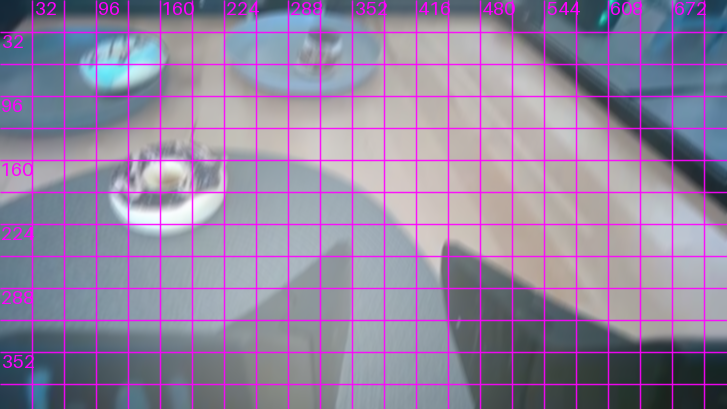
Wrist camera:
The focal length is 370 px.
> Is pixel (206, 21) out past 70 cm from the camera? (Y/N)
N.
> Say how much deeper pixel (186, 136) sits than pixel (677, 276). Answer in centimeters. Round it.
Around 6 cm.
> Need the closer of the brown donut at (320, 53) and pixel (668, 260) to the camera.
Pixel (668, 260).
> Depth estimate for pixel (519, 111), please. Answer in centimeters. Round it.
Around 43 cm.
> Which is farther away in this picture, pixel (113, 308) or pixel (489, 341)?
Pixel (113, 308).
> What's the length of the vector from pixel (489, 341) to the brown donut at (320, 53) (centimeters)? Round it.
Around 42 cm.
